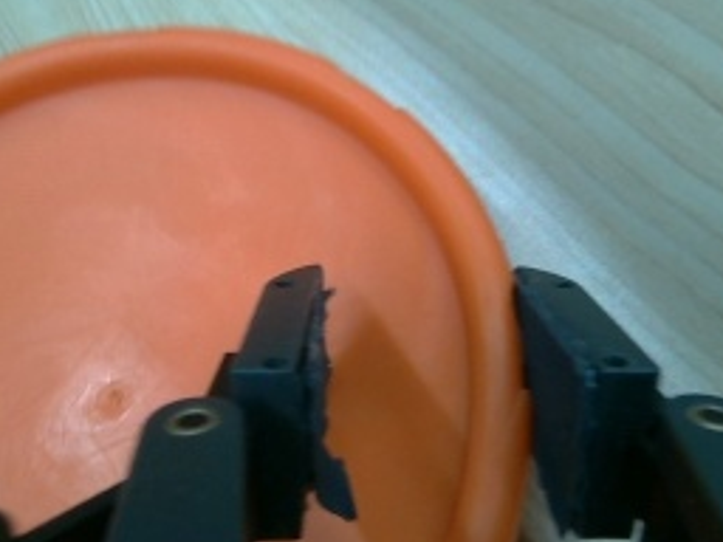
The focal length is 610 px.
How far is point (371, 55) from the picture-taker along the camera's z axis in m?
0.147

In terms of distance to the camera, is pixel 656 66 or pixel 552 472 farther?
pixel 656 66

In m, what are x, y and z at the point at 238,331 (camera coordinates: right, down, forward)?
(-0.021, 0.010, 0.105)

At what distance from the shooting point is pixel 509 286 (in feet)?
0.301

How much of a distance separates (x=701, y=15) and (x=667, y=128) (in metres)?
0.032

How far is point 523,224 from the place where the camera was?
123 millimetres

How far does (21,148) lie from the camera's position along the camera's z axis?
5.09 inches

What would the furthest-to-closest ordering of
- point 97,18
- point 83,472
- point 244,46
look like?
point 97,18, point 244,46, point 83,472

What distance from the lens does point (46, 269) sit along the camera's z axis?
11.7cm

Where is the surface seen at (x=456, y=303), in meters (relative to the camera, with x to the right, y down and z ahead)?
(0.015, 0.005, 0.096)

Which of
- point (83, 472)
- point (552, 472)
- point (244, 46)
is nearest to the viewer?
point (552, 472)

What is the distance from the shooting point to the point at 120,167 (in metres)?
0.125

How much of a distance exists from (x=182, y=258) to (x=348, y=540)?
58 mm

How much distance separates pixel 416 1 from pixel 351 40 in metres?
0.019

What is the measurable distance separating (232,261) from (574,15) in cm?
9.8

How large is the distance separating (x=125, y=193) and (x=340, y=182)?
0.044m

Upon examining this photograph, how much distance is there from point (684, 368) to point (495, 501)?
0.049 m

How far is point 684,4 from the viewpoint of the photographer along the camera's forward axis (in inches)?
5.44

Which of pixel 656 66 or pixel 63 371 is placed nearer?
pixel 63 371

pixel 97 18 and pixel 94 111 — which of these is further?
pixel 97 18

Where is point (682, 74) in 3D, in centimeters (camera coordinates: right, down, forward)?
(6.9, -4.2, 13.1)

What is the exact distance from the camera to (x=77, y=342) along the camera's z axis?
109 mm

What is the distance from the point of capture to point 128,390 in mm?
104
